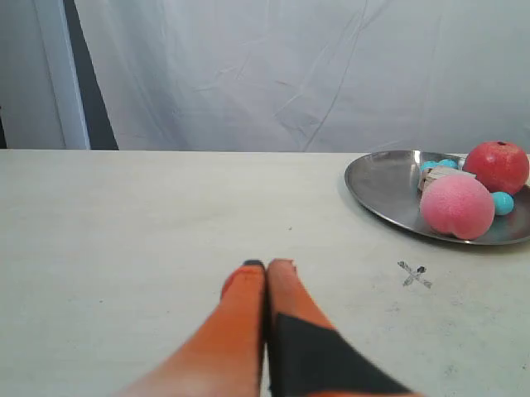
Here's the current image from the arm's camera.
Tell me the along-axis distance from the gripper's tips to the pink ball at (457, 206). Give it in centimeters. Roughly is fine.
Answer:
31 centimeters
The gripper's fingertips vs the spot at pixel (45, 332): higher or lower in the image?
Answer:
Higher
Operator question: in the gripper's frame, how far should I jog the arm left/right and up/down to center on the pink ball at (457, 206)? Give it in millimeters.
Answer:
Right by 212 millimeters, down by 114 millimeters
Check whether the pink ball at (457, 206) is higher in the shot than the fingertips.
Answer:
Yes
